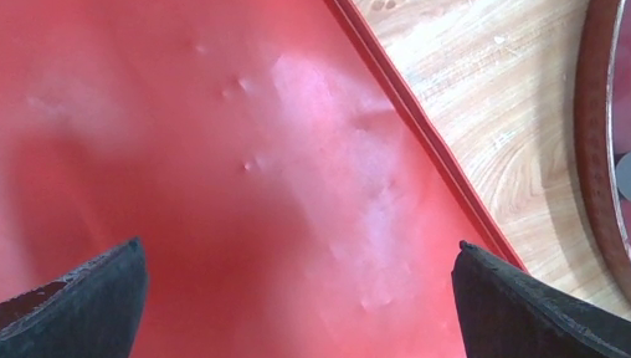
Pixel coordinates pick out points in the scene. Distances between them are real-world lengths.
A straight line from point (436, 8) to point (188, 228) would be 5.1 inches long.
The estimated depth of point (436, 8) from the camera is 8.5 inches.
Of point (612, 66) and point (4, 138), the camera is closer to point (4, 138).
Point (237, 206) appears at a camera distance of 7.8 inches.
By my estimate, point (426, 106) is 8.6 inches from the camera.
The picture puts point (364, 144) at a depth of 8.3 inches.
Measured from the camera, point (188, 228) is 7.6 inches away.
